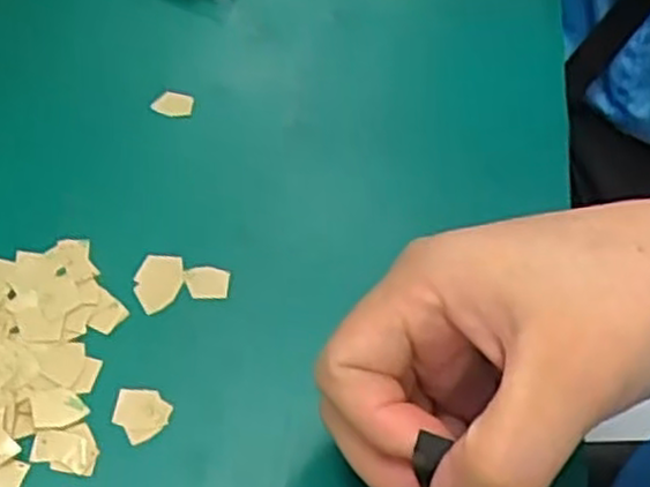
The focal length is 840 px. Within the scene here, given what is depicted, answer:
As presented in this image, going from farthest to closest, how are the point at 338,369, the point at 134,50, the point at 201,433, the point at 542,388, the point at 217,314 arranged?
1. the point at 134,50
2. the point at 217,314
3. the point at 201,433
4. the point at 338,369
5. the point at 542,388

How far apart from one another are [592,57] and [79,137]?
36.6 centimetres

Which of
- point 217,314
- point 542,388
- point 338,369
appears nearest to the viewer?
point 542,388

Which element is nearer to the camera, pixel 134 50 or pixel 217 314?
pixel 217 314

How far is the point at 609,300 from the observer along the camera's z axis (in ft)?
0.720

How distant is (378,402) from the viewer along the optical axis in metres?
0.235

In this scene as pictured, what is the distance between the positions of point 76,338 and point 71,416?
0.029 meters

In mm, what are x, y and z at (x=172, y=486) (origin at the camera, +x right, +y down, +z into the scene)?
(-48, 77, 268)

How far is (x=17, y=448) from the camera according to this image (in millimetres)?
262

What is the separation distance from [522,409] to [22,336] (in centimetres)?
17.1

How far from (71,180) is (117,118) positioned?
2.16 inches

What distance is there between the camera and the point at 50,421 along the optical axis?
10.67 inches

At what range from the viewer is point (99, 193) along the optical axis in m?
0.513

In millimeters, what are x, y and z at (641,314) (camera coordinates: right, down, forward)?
(80, 18, 219)

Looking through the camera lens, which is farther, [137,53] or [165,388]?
[137,53]

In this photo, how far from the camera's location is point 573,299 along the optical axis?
0.724 ft

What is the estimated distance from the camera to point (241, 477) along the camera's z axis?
0.902 feet

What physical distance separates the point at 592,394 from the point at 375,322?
59mm

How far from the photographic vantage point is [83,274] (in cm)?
30.7

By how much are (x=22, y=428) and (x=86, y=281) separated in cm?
6.0

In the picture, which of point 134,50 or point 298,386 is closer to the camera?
point 298,386

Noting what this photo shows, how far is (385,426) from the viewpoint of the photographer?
23.1 cm

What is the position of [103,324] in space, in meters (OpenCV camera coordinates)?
(-0.079, 0.029, 0.297)
